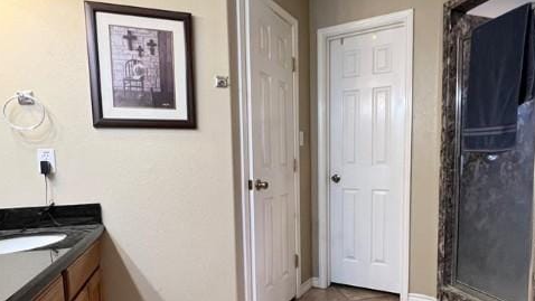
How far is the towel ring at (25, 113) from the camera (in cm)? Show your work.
Edge pixels: (10, 96), (39, 131)
Real size ~ 20.8 cm
Size in the image = sqrt((39 - 10)**2 + (131 - 96)**2) = 45 px
Focal length ~ 350 px
Depth = focal length * real size / size in the image = 350 * 20.8 / 45 = 161.8 cm
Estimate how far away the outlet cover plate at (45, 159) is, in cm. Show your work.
Edge pixels: (46, 148), (46, 174)
Real size ~ 12.5 cm
Size in the image = 174 - 148 = 26 px
Depth = focal length * real size / size in the image = 350 * 12.5 / 26 = 168.3 cm
